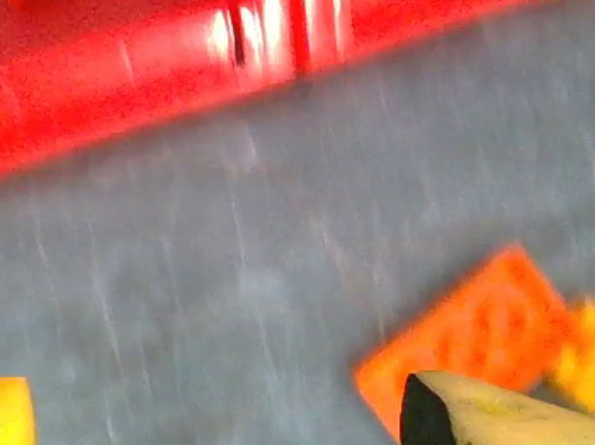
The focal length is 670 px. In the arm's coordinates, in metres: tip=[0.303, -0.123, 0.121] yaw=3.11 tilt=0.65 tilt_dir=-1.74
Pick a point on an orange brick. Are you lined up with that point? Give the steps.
Orange brick: at (480, 332)
Where the gripper would land if it went straight down: (173, 345)
Offset right in the image ≈ 0.091 m
Offset up in the image ≈ 0.003 m
Image right, in the arm's axes = (cos(yaw), sin(yaw)) = (cos(3.11), sin(3.11)) = (-1.000, 0.032)
Image up, in the arm's axes = (-sin(yaw), cos(yaw)) = (-0.032, -1.000)
Move = offset right · image right + offset up · image up = 0.091 · (-1.000, 0.032) + 0.003 · (-0.032, -1.000) = (-0.091, 0.000) m
Goal = tip + move = (0.303, -0.123) + (-0.091, 0.000) = (0.212, -0.123) m
Distance to move = √((-0.091)² + 0.000²) = 0.091 m
Lined up (within 0.02 m)? 0.091 ≥ 0.02, so no
